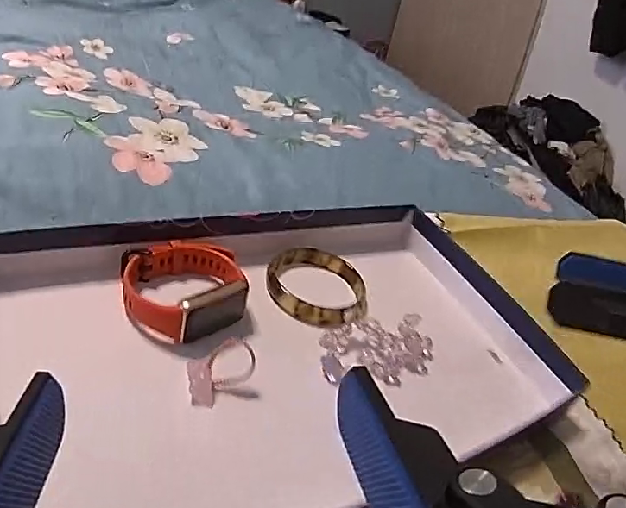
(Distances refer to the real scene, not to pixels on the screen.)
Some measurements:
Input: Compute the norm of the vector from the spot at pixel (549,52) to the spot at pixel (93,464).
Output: About 213.2 cm.
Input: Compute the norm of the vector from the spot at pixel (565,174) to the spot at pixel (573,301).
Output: About 156.9 cm.
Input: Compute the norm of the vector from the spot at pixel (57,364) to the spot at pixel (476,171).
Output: About 75.8 cm.
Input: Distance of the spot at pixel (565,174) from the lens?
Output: About 155.6 cm.
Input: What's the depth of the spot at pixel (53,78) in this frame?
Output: About 58.5 cm.
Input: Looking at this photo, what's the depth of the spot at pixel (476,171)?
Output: About 84.6 cm.
